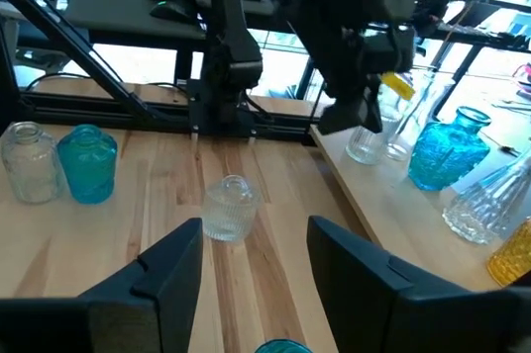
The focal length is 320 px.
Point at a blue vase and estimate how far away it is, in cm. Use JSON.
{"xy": [86, 148], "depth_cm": 38.2}
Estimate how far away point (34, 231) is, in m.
0.380
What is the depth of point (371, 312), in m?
0.067
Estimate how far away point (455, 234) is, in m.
0.437
